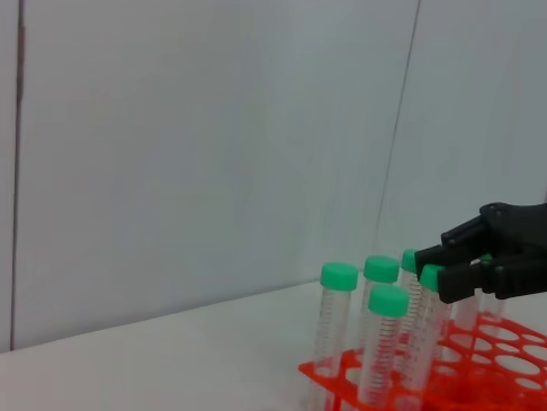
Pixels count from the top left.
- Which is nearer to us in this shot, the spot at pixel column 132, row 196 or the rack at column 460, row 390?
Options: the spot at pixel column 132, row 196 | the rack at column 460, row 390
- the rack at column 460, row 390
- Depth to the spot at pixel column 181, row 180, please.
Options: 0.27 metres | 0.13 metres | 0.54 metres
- 0.54 metres
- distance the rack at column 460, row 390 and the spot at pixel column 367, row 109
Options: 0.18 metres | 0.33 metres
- 0.33 metres
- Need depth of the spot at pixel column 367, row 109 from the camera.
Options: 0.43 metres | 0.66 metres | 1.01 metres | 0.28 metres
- 0.66 metres
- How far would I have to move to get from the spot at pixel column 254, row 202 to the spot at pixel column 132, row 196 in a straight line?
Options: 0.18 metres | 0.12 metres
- 0.12 metres
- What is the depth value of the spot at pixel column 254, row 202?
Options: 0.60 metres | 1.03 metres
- 0.60 metres
